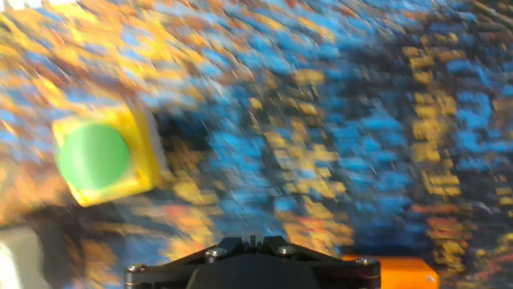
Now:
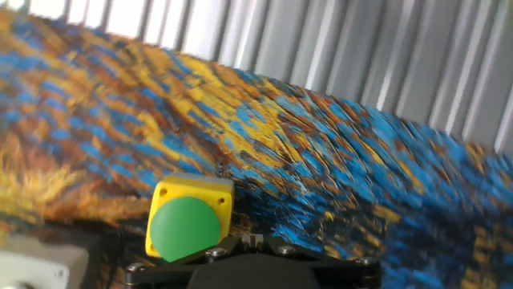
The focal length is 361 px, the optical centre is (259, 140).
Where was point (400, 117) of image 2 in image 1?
out of view
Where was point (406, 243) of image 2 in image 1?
[342, 94]
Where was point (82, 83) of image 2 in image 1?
out of view
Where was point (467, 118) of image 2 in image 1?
out of view
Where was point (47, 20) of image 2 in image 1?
out of view
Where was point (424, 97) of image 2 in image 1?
out of view
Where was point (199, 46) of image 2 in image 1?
out of view
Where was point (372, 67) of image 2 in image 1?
out of view
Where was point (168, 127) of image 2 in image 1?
[65, 83]
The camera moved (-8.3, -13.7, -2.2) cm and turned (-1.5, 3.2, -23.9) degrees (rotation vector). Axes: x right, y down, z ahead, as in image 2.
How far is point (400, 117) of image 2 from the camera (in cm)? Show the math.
Match in image 1: out of view, so can't triangulate
Depth by eye ≈ 39.5 cm
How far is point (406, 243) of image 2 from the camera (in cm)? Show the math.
Match in image 1: (342, 94)
Lens distortion: small
With the camera's turn undone = (342, 94) rotated by (1.5, -3.2, 23.9) degrees = (335, 118)
Shift in y = 118 - 243 = -125 px
Pixels from centre = 118 - 140 = -22 px
Depth = (focal length · move down - pixels from centre · move ahead) / shift = (361 · (-13.7) - (-22) · (-2.2)) / (-125) = (-4945.7 - 48.4) / (-125) = -4994.1 / (-125) = 40.0 cm
